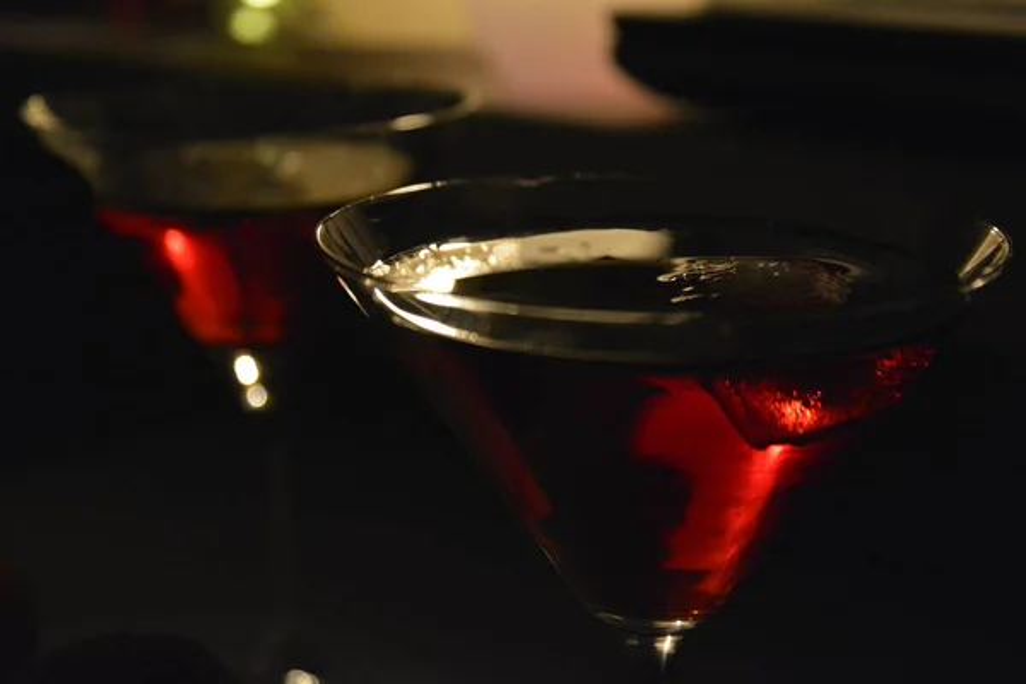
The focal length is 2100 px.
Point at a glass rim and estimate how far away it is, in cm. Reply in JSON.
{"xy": [385, 125], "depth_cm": 45.5}
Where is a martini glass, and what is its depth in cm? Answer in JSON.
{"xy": [652, 361], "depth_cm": 32.3}
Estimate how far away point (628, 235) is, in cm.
39.8
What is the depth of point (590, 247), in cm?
39.5
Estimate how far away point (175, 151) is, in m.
0.478
